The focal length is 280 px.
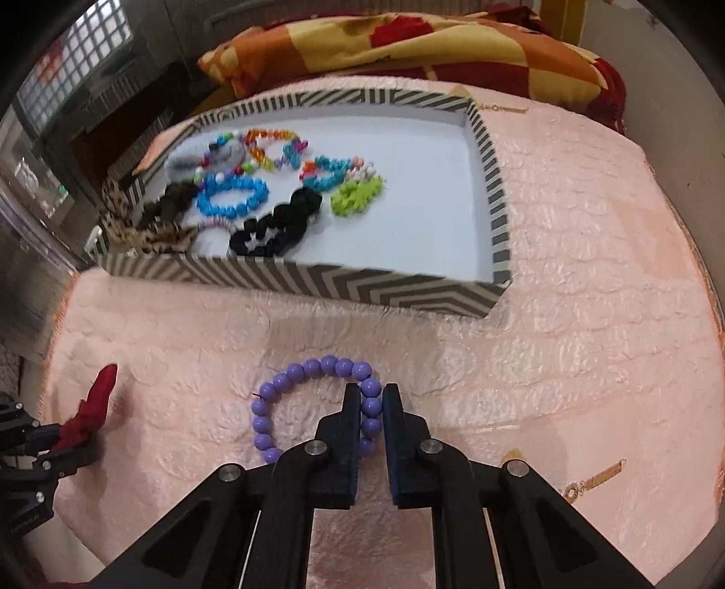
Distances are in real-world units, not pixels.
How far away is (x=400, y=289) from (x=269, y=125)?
0.271m

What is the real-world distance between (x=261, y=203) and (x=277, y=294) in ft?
0.282

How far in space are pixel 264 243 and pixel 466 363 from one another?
0.469ft

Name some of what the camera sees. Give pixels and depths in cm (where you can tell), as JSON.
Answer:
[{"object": "striped tray", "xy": [362, 282], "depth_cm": 12.8}, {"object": "purple bead bracelet", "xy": [290, 376]}]

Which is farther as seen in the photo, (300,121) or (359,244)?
(300,121)

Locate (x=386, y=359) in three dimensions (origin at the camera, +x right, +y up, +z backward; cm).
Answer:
(1.1, -2.0, -14.1)

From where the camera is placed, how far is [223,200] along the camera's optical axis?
20.0cm

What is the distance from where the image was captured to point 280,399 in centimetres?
13.6

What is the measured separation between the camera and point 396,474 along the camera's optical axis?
0.223 feet

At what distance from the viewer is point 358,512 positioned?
11.1 centimetres

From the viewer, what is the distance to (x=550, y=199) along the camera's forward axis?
7.23 inches

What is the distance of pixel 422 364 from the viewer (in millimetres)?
138

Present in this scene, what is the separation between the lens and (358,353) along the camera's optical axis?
0.143 metres

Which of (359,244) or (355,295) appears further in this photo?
(359,244)

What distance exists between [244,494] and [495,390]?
12.3 centimetres

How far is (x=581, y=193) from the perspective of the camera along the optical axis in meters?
0.189

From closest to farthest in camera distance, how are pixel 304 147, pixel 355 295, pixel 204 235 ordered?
1. pixel 355 295
2. pixel 204 235
3. pixel 304 147

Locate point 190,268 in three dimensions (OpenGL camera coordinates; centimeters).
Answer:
(-10.6, 3.1, -14.4)
